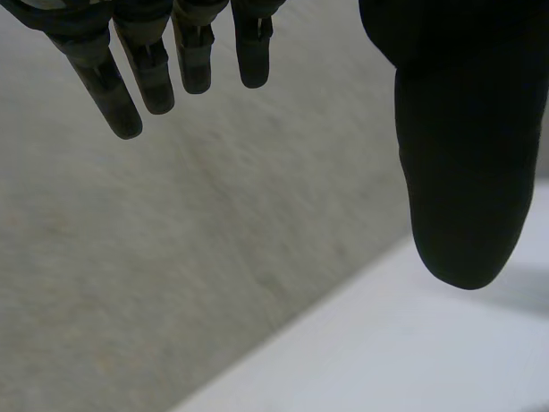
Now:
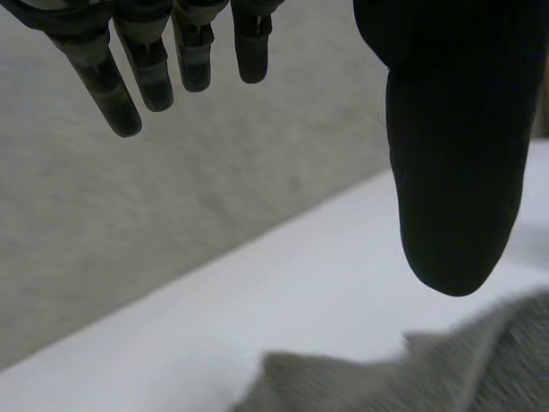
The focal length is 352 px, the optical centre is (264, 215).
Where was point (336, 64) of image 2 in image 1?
[364, 136]
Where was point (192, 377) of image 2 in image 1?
out of view
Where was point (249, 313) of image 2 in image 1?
[313, 394]
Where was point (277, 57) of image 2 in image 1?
[309, 143]
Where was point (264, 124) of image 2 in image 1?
[304, 203]
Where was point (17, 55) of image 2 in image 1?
[100, 187]
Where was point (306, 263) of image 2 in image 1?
[360, 337]
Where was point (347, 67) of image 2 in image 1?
[374, 137]
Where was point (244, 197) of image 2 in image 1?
[295, 272]
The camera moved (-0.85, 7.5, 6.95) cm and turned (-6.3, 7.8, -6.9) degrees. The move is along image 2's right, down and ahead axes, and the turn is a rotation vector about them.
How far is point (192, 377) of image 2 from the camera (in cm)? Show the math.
Match in image 1: out of view, so can't triangulate
Depth by eye ~ 38.1 cm
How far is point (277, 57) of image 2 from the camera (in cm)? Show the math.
Match in image 1: (309, 143)
Lens distortion: small
Corrected for the turn = (309, 143) rotated by (6.3, -7.8, 6.9) degrees = (272, 106)
Shift in y = 106 - 57 = 49 px
Pixels from centre = 106 - 215 = -109 px
Depth = (focal length * move down - pixels from centre * move ahead) / shift = (352 * 7.5 - (-109) * 6.95) / 49 = (2640 - (-757.55)) / 49 = 3397.55 / 49 = 69.3 cm
